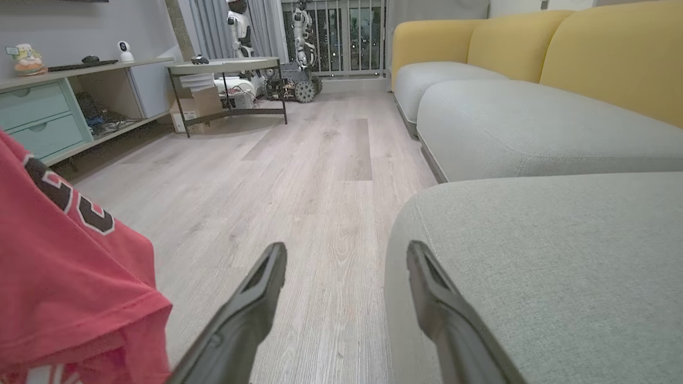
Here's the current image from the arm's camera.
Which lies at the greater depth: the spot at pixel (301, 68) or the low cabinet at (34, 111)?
the spot at pixel (301, 68)
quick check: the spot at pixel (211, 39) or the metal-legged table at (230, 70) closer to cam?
the metal-legged table at (230, 70)
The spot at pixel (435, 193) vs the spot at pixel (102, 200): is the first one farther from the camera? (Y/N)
N
